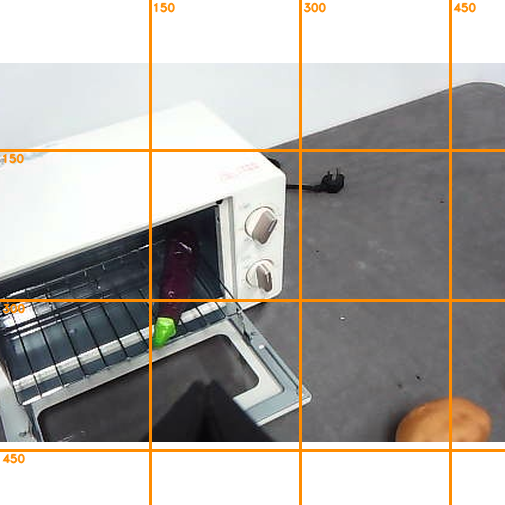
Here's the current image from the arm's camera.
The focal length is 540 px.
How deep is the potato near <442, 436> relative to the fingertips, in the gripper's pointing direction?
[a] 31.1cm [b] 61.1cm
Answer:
a
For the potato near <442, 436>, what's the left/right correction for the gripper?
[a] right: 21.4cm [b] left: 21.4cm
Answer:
a
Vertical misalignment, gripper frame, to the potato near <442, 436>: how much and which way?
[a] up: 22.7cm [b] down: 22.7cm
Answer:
b
